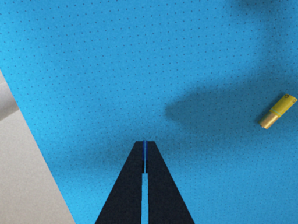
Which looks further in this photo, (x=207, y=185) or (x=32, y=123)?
(x=207, y=185)

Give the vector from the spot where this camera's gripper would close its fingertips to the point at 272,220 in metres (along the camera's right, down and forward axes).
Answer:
(0.256, 0.191, 0.183)

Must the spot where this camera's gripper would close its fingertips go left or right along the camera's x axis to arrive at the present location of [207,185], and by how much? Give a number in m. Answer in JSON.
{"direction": "right", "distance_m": 0.105}

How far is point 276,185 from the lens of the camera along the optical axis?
11.44 inches

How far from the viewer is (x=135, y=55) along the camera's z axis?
0.613ft

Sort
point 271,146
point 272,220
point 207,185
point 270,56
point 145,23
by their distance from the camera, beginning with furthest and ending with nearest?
point 272,220
point 207,185
point 271,146
point 270,56
point 145,23

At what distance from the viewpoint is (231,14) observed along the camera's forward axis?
17.3cm

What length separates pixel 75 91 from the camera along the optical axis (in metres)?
0.201

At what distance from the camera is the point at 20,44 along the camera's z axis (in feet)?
0.579

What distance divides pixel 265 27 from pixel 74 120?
25.3 centimetres

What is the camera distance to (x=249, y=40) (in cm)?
18.5

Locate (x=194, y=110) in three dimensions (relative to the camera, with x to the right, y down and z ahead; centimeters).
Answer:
(6.1, -0.3, 22.0)

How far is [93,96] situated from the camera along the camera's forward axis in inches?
8.07

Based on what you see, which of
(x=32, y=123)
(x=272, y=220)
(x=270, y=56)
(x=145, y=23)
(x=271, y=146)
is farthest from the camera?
(x=272, y=220)

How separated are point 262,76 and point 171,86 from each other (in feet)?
0.374

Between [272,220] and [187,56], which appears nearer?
[187,56]

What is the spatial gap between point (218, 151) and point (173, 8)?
0.205 m

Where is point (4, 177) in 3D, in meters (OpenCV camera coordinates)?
(-1.206, 0.541, 1.365)

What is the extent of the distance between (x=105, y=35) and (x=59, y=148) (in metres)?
0.168

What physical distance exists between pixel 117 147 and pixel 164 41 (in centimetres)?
15.7

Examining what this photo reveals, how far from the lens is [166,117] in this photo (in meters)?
0.223

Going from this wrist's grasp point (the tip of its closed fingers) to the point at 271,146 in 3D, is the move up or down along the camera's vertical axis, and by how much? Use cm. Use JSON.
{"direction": "down", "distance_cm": 2.1}

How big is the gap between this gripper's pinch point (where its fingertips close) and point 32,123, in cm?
16.5

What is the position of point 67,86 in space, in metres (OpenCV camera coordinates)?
(-0.098, -0.031, 0.198)

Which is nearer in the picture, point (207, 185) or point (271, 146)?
point (271, 146)

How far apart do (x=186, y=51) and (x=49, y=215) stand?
205.4 cm

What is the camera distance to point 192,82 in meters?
0.203
